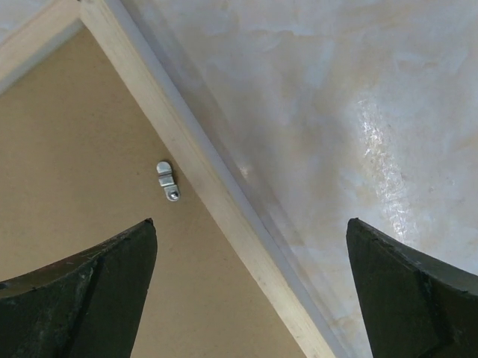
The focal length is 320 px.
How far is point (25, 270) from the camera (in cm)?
20.9
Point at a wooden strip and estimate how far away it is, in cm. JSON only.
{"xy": [109, 22], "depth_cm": 14.5}
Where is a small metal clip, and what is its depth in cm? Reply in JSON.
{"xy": [163, 168], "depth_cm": 17.7}
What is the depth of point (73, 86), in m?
0.17
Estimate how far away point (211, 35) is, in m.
0.16
